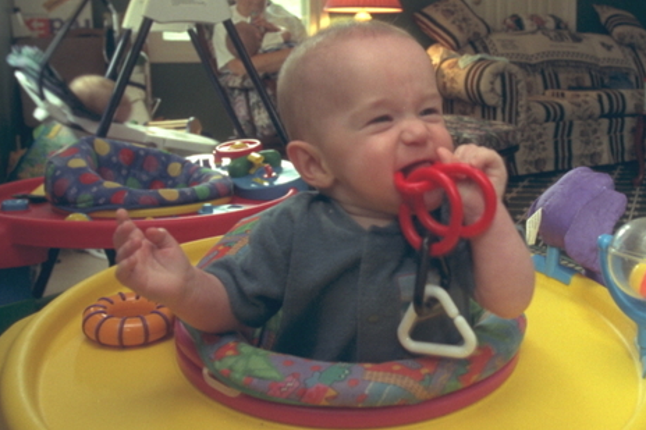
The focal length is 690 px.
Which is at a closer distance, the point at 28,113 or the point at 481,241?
the point at 481,241

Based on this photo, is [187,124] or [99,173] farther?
[187,124]

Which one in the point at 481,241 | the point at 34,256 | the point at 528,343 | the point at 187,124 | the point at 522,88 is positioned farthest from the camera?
the point at 522,88

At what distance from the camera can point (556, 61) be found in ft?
15.4

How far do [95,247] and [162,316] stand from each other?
22.2 inches

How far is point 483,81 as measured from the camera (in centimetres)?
384

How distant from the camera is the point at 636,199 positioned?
3554 mm

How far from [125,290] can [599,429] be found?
28.3 inches

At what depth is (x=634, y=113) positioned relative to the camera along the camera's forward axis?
14.5 feet

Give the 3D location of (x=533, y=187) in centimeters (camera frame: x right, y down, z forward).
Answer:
(123, -16, 391)

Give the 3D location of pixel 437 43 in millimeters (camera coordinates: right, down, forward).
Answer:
(800, -1195, 4674)

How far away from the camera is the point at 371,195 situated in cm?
74

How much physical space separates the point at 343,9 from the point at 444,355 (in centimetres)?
373

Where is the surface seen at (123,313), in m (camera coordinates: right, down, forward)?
(-0.27, 0.13, 0.98)

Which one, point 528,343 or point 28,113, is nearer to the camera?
point 528,343

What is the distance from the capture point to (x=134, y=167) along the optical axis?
182cm

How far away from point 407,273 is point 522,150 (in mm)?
3550

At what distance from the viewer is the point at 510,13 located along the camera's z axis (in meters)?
5.29

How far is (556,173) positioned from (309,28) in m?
1.91

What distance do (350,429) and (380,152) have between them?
28 cm

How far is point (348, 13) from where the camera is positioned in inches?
181

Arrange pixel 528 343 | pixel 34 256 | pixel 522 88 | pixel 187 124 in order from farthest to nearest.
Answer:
pixel 522 88 → pixel 187 124 → pixel 34 256 → pixel 528 343

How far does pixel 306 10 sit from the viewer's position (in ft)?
15.3
